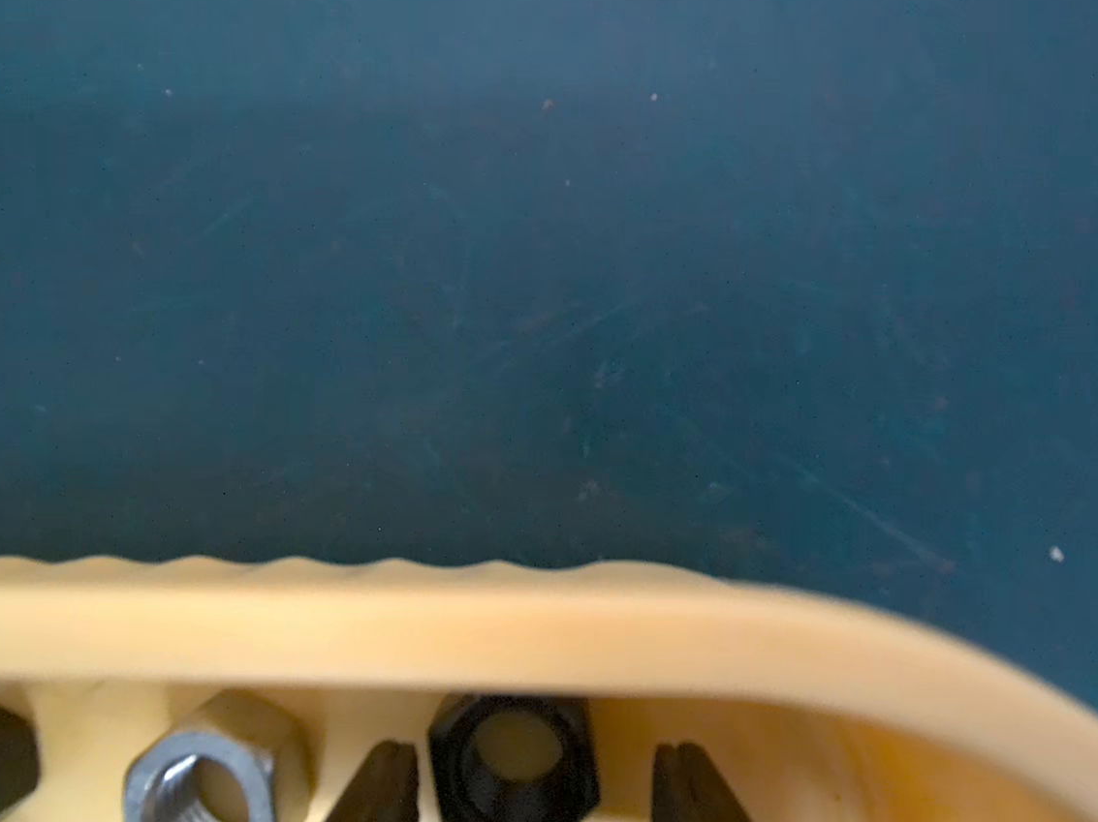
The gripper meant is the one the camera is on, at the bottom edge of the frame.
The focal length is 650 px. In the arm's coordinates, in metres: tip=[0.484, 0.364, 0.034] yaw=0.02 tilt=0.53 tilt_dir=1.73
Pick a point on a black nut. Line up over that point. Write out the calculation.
Black nut: at (511, 777)
Where the gripper would land: (527, 774)
Error right in the image: about -0.003 m
Error up in the image: about -0.002 m
Image right, in the arm's axes = (cos(yaw), sin(yaw)) = (cos(0.02), sin(0.02)) = (1.000, 0.020)
Image up, in the arm's axes = (-sin(yaw), cos(yaw)) = (-0.020, 1.000)
Move = error right * image right + error up * image up = -0.003 * (1.000, 0.020) + (-0.002) * (-0.020, 1.000) = (-0.003, -0.002) m
New position = tip + move = (0.484, 0.364) + (-0.003, -0.002) = (0.481, 0.362) m
Distance to move = sqrt((-0.003)^2 + (-0.002)^2) = 0.004 m
Lined up before the move (within 0.02 m)? 0.004 < 0.02, so yes
